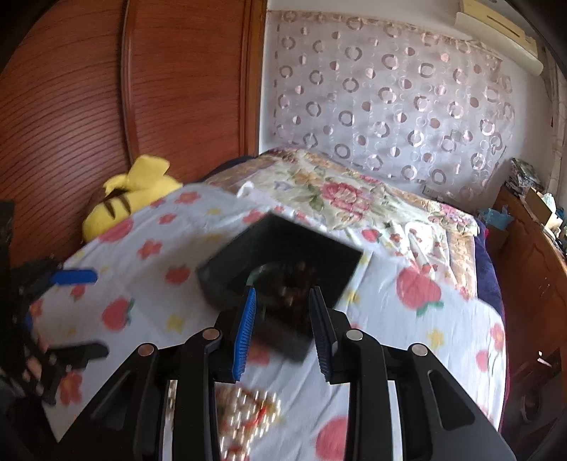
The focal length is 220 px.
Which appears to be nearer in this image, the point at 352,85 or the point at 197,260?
the point at 197,260

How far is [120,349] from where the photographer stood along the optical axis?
167 mm

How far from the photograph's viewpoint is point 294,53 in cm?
149.8

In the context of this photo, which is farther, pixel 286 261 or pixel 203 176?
pixel 203 176

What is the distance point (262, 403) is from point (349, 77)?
82.24 inches

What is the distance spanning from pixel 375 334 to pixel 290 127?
85.24 inches

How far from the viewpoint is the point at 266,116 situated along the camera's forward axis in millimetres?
2031

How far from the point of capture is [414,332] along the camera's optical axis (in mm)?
208

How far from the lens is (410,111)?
1355mm

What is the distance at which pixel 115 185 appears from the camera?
0.521 metres

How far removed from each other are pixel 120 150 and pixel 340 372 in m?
0.958

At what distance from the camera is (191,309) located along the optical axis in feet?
0.733

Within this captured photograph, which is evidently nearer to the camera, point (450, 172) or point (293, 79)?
point (450, 172)

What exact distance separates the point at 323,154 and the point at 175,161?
149.8 cm

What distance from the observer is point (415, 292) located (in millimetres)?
254

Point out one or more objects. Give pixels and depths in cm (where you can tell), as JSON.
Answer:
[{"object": "box", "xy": [284, 234], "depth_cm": 27.3}, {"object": "blurred beads", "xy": [294, 284], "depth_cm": 23.9}, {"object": "wooden panel", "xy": [106, 106]}, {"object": "pearls", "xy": [245, 411], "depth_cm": 12.8}]

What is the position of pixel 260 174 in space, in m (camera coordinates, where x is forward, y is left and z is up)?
(1.033, 0.107, 0.316)

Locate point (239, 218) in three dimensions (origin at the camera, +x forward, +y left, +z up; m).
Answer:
(0.361, 0.073, 0.034)
